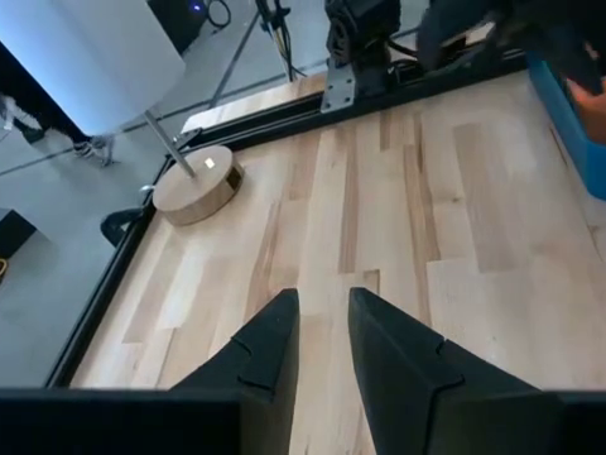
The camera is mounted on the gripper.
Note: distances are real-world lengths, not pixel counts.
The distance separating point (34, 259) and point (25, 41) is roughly two hundred eighty-four centimetres.
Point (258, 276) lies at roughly forty-six centimetres from the camera.
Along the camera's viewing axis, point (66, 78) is forty-three centimetres out.
